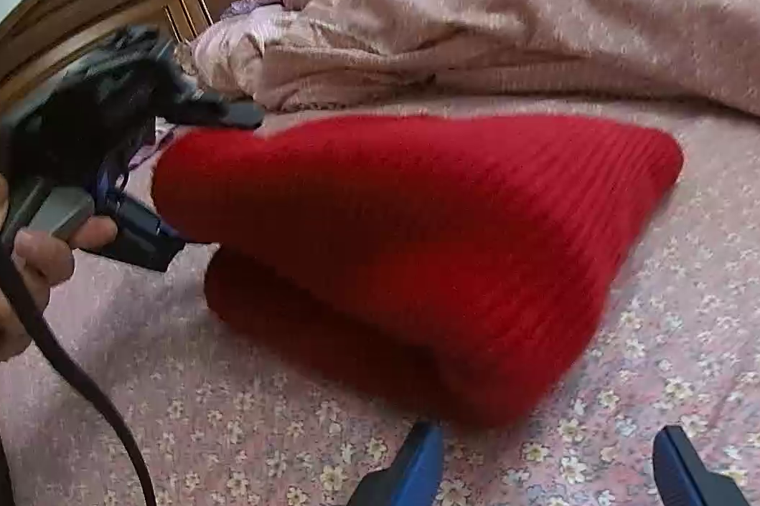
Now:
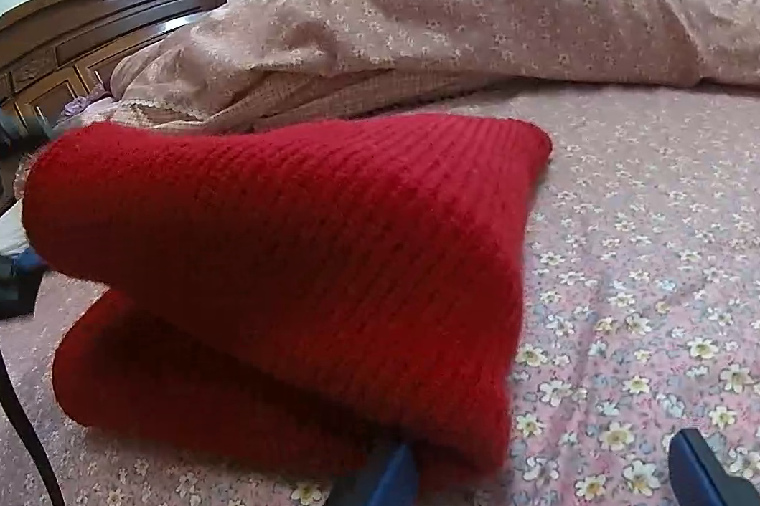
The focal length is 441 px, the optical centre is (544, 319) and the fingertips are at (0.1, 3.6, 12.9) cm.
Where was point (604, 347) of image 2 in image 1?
[742, 397]
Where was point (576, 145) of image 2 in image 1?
[752, 187]
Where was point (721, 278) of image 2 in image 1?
out of view
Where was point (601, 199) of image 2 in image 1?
out of view
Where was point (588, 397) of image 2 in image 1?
[719, 437]
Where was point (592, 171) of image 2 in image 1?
out of view
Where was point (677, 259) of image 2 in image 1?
out of view
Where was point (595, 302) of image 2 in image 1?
[743, 352]
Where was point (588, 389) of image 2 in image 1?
[721, 430]
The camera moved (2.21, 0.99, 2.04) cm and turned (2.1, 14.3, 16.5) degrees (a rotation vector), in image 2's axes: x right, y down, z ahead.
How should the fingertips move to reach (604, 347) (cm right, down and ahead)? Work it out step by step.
In image 1: (742, 397)
Lens distortion: too large to triangulate
Depth ≈ 15.7 cm
Right of the camera = (x − centre x) × depth / focal length = (604 − 544) × 15.7 / 441 = 2.1 cm
Down from the camera = (y − centre y) × depth / focal length = (347 − 319) × 15.7 / 441 = 1.0 cm
From the fingertips = (right, down, depth) − fingertips = (2.1, 1.0, 15.7) − (0.1, 3.6, 12.9) = (2.0, -2.6, 2.8) cm
Between the fingers? no
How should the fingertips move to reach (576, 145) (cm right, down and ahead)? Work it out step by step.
In image 1: (752, 187)
Lens distortion: too large to triangulate
Depth ≈ 29.4 cm
Right of the camera ≈ 2.3 cm
Down from the camera ≈ -12.3 cm
From the fingertips = (right, down, depth) − fingertips = (2.3, -12.3, 29.4) − (0.1, 3.6, 12.9) = (2.2, -15.9, 16.5) cm
Between the fingers? no
